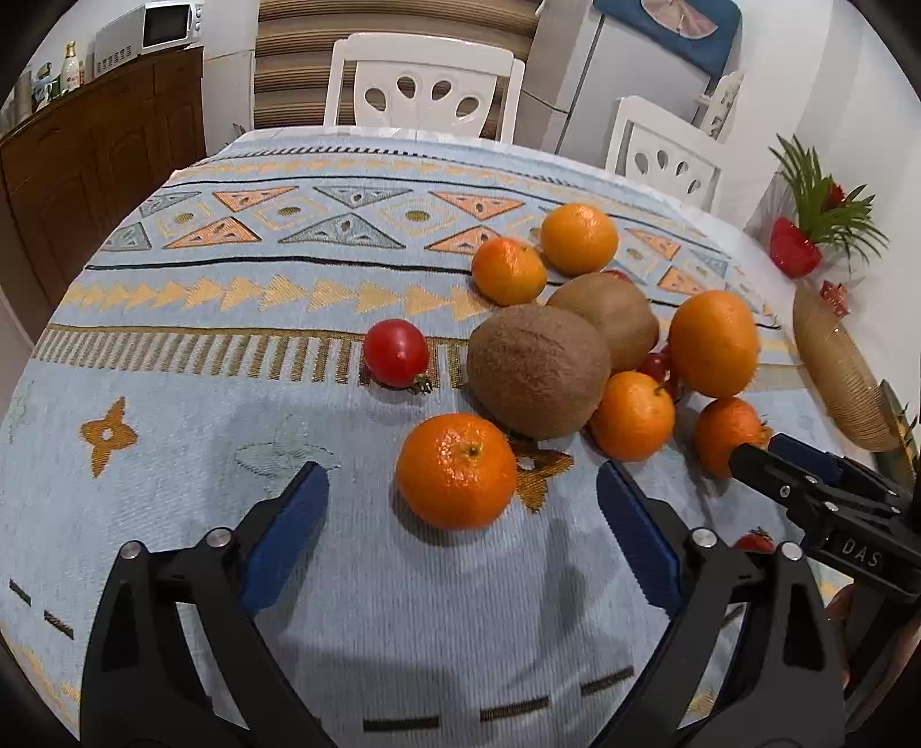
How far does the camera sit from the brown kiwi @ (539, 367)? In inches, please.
5.1 inches
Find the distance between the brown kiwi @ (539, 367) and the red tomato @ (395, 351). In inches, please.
2.3 inches
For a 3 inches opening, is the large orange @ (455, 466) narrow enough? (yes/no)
Yes
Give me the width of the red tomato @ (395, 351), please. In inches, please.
1.1 inches
